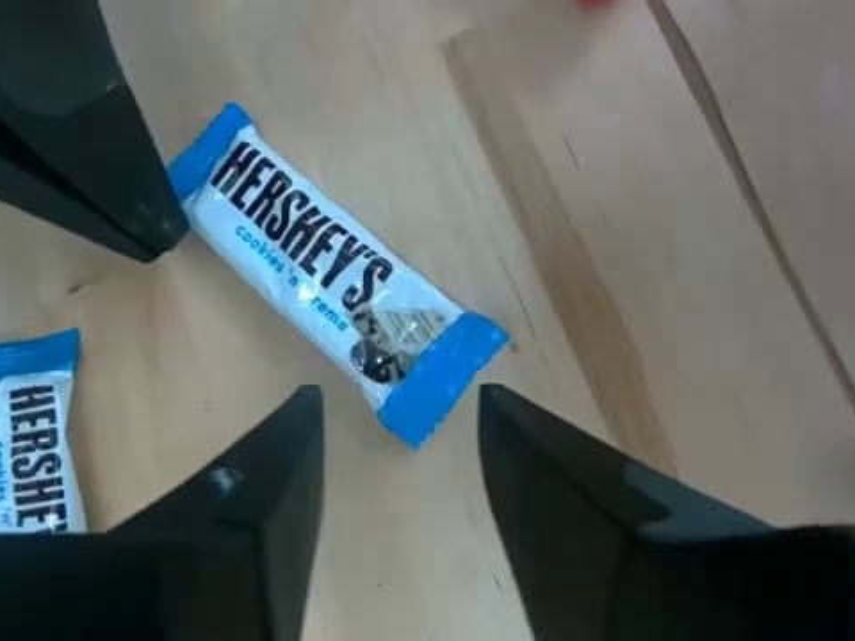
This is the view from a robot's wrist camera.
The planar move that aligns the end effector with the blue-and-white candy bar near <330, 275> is 0.7 inches to the left and 0.7 inches up.
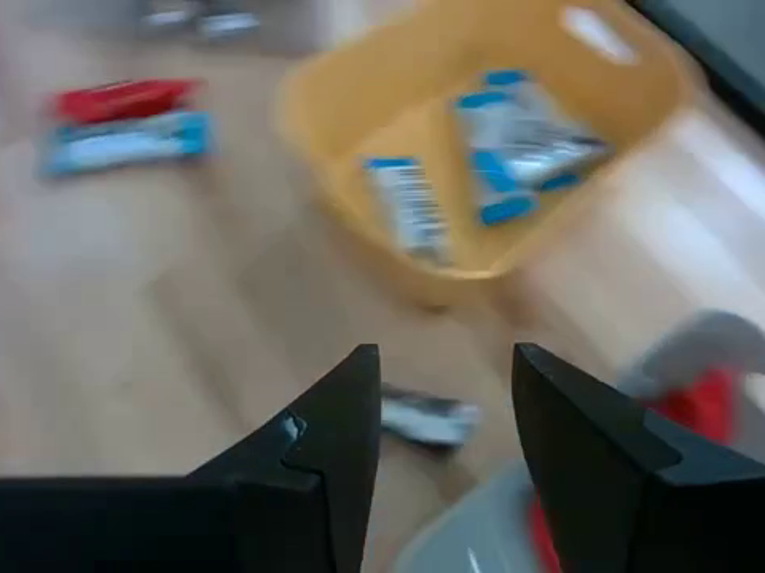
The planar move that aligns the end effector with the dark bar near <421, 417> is 0.2 inches to the left and 3.8 inches down.
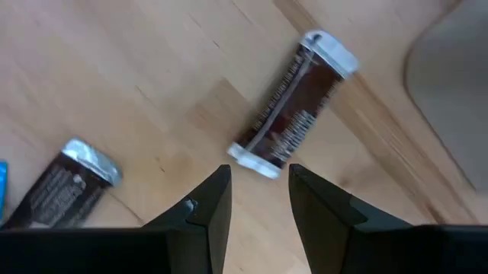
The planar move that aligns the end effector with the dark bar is 0.6 inches to the right and 1.0 inches up.
